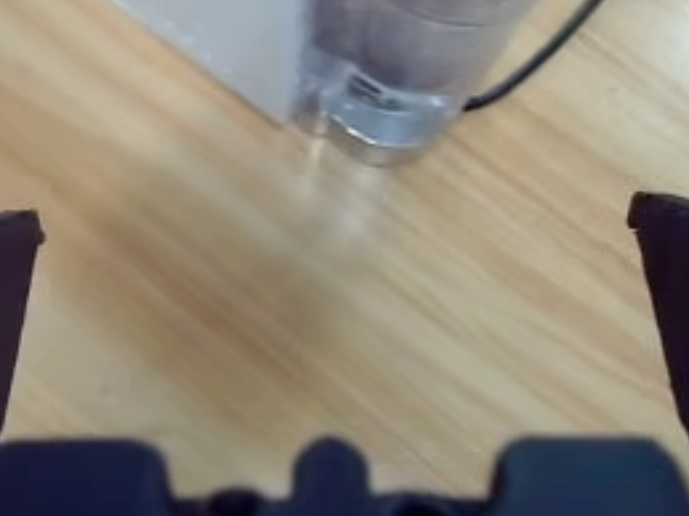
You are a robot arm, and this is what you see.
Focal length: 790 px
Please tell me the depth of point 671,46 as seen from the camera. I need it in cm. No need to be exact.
From where the picture was taken, point 671,46 is about 44 centimetres away.

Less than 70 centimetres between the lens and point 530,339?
yes

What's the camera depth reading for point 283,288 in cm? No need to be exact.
Seen from the camera, point 283,288 lies at a depth of 38 centimetres.

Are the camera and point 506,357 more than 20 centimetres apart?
yes

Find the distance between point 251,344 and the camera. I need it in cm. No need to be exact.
The photo places point 251,344 at a depth of 37 centimetres.

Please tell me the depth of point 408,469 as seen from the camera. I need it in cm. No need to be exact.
Measured from the camera, point 408,469 is 37 centimetres away.

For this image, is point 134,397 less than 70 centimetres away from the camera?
yes

